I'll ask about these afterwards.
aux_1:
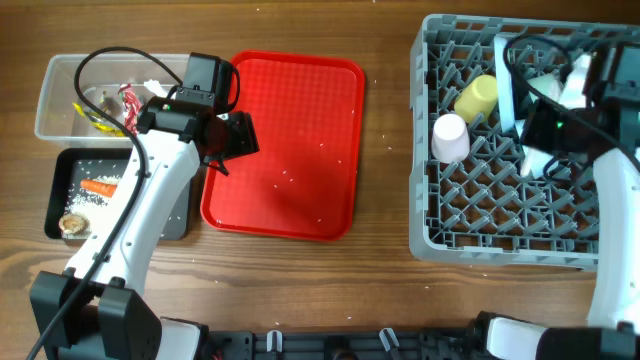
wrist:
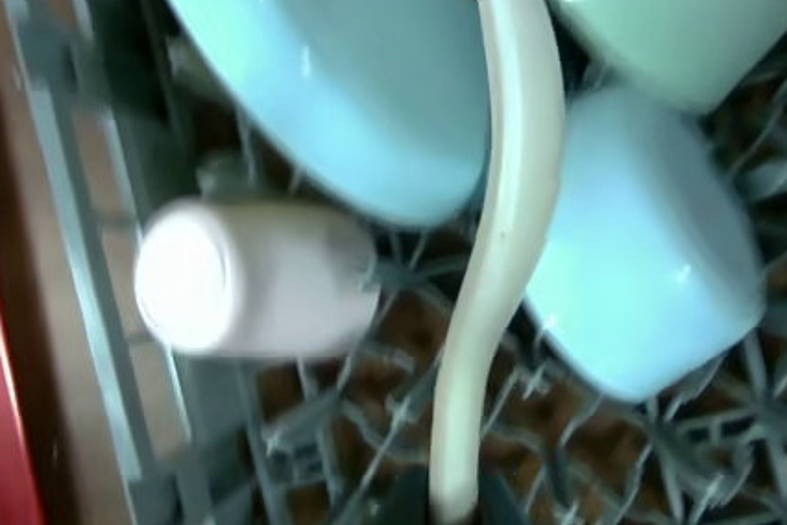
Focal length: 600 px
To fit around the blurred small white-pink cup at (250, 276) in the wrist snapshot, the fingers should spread 2.5 inches.
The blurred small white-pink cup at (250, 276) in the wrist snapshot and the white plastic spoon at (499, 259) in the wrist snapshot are 6.3 inches apart.
